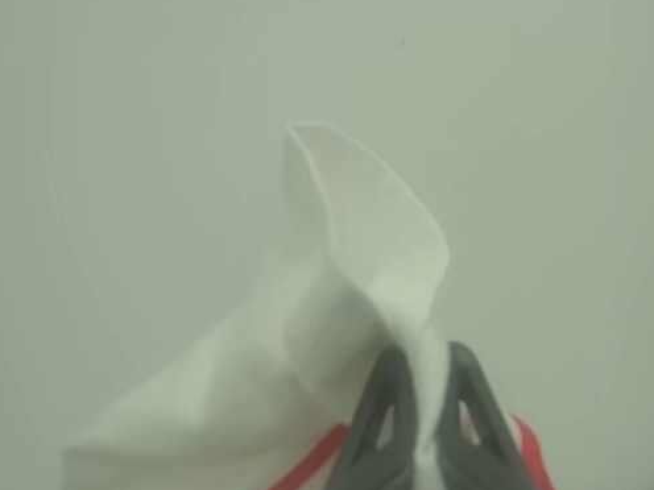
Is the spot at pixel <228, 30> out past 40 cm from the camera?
Yes
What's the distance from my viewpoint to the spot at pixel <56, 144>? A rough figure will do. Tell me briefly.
It's about 55 cm away.
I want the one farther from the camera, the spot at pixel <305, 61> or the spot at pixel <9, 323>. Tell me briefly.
It would be the spot at pixel <305, 61>.
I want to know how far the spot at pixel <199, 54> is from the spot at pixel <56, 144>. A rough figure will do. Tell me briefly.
approx 14 cm
